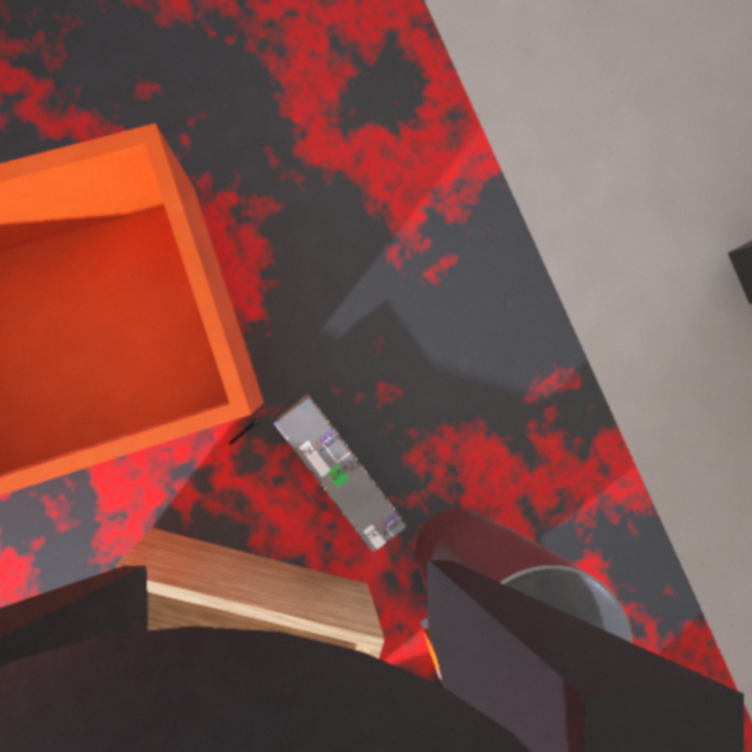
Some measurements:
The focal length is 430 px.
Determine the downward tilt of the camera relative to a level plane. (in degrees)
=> around 80°
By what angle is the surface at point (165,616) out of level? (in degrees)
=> around 0°
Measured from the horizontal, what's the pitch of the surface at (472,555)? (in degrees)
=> around 85°
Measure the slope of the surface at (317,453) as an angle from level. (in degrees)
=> around 0°
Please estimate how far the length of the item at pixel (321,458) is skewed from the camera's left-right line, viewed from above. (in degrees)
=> around 53°
